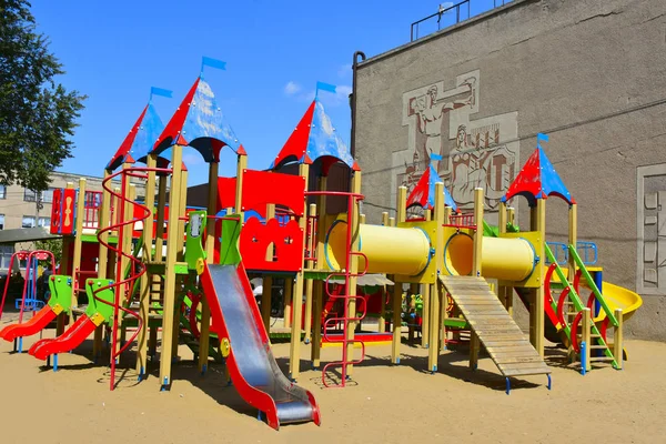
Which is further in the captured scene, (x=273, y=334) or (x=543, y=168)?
(x=543, y=168)

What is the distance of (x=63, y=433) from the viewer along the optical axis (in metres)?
5.98

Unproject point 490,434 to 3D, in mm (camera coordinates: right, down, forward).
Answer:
(1650, 2233, 6758)

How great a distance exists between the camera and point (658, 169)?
55.2 ft

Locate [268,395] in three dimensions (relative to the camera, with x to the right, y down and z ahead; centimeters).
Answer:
(-68, 182, 672)

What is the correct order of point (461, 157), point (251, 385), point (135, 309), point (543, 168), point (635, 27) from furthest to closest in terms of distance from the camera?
point (461, 157)
point (635, 27)
point (543, 168)
point (135, 309)
point (251, 385)

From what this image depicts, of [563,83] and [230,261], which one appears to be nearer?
[230,261]

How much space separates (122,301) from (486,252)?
6300mm

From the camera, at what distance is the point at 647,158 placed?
17.1m

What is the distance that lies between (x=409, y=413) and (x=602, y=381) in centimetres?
464

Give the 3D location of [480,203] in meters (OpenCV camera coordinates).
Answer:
(2.57, -0.32, 11.24)

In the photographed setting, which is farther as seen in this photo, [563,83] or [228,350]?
[563,83]

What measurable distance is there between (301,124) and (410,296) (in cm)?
956

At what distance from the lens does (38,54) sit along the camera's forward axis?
22.6 m

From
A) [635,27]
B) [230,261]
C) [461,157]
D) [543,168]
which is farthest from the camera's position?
[461,157]

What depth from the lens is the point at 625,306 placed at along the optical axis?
14.6m

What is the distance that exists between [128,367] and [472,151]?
14647 mm

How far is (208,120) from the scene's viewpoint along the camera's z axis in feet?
28.8

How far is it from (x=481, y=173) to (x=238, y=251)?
46.6 feet

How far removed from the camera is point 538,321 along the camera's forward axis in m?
11.7

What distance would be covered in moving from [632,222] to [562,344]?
14.9 ft

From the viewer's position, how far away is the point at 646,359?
13648 millimetres

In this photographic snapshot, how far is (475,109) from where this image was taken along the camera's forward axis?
2156 centimetres
